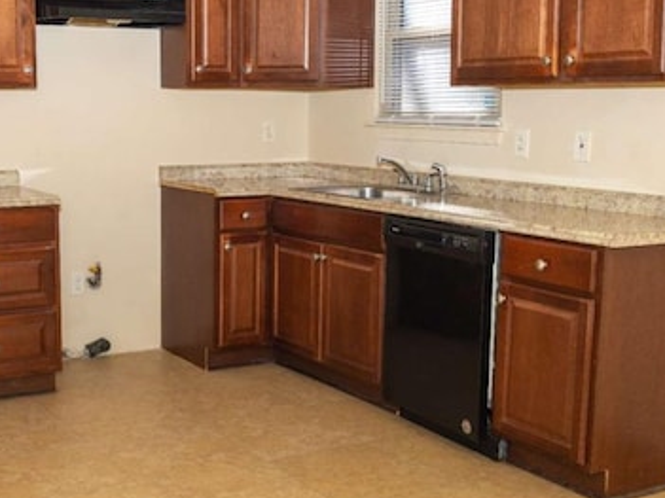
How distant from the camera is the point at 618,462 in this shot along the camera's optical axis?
11.1 feet

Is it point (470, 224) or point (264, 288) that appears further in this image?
point (264, 288)

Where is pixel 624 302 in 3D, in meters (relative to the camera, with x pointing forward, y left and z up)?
(3.30, -0.92, -0.17)

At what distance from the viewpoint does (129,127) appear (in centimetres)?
501

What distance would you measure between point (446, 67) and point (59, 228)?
6.41 ft

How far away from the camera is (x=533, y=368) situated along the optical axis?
11.5 feet

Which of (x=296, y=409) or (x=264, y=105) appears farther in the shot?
(x=264, y=105)

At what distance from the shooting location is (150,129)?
5.08m

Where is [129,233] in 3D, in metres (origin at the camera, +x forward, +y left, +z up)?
(5.10, 1.04, 0.08)

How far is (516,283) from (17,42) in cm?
236

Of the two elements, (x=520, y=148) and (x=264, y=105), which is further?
(x=264, y=105)

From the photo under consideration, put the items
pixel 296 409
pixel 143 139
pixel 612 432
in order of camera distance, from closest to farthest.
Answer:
pixel 612 432, pixel 296 409, pixel 143 139

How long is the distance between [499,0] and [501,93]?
621mm

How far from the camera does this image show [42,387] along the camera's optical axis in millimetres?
4394

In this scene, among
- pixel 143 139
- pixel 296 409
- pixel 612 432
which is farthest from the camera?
pixel 143 139

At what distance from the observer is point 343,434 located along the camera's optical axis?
3976mm

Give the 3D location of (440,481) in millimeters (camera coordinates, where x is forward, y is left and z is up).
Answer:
(3515, -365, -798)

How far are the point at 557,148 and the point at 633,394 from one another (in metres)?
1.13

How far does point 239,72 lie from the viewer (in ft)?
15.9

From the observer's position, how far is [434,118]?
4793 mm

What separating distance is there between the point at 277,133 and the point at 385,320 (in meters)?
1.69

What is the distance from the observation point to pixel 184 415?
4138 mm

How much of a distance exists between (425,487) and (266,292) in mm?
1633
